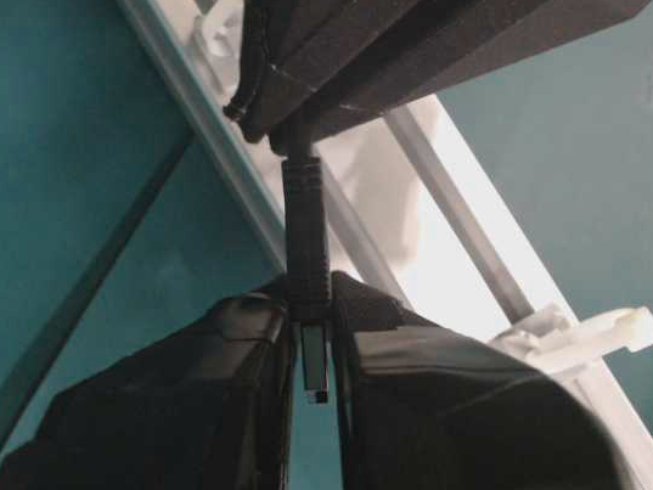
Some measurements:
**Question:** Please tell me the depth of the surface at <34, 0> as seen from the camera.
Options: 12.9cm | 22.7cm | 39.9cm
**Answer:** 22.7cm

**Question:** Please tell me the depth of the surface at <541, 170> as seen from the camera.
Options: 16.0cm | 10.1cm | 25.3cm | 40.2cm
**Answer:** 25.3cm

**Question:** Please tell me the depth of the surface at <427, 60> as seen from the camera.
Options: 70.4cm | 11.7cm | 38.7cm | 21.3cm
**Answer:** 11.7cm

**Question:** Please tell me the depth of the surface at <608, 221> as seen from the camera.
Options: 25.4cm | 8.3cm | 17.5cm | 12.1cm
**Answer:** 25.4cm

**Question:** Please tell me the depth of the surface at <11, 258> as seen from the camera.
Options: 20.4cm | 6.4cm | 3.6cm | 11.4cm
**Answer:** 20.4cm

